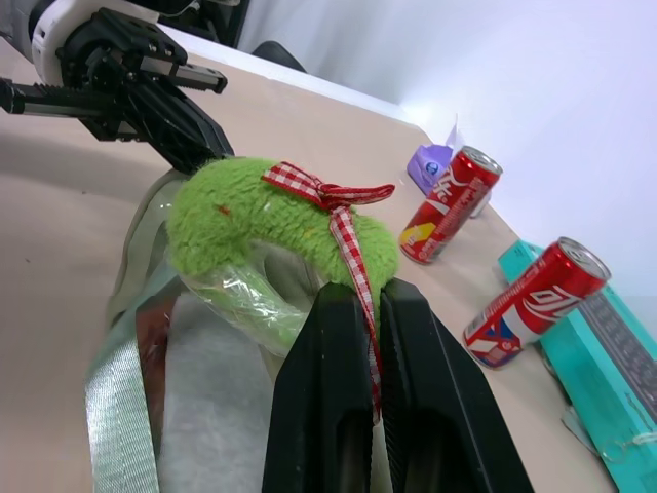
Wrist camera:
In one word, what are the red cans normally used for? Drinking
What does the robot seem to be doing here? Handling a fuzzy green item over a bag
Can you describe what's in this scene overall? Black gripper jaws at the bottom hold a fuzzy green item tied with a red and white checked ribbon, over a silvery-gray bag, while another robot gripper reaches in at the upper left. On the right side of the beige table are two red cans, a small purple package and a turquoise box-like object. A plain pale wall is behind them.
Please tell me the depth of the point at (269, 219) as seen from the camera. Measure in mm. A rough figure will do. 98
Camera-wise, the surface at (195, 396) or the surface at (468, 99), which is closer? surface at (195, 396)
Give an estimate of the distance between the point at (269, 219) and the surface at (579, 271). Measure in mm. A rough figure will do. 337
